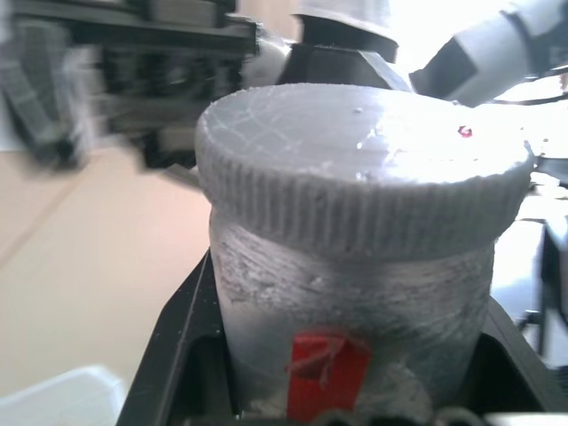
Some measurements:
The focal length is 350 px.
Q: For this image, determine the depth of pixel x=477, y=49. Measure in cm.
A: ~23.7 cm
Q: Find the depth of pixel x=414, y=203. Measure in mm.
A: ~49 mm
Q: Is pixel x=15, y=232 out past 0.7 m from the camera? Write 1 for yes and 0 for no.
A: 0
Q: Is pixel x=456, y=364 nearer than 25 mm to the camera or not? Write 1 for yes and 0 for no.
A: 0
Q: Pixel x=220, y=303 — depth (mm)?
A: ~63 mm
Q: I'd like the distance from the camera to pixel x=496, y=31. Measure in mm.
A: ~233 mm
